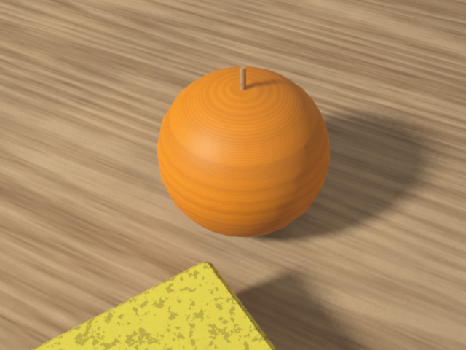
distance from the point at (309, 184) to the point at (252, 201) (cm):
2.5
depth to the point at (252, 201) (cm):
22.6
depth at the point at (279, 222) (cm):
24.0
